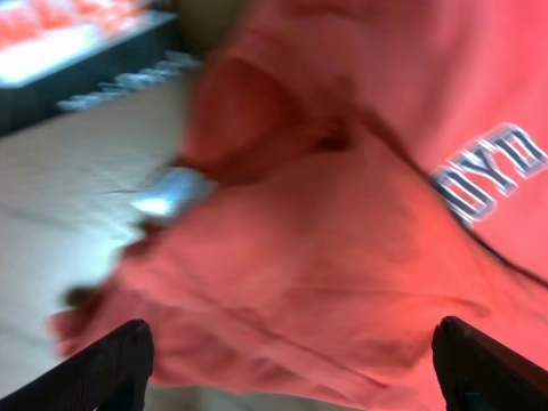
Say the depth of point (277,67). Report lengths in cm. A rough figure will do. About 19 centimetres.
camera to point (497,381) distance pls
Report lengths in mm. Its depth is about 65 millimetres.
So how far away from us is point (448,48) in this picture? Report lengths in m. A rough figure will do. Maybe 0.20 metres.
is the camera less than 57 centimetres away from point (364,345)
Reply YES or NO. YES.
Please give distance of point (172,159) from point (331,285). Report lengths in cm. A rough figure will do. Around 11 centimetres.
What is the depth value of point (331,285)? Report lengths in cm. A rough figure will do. About 21 centimetres from the camera.
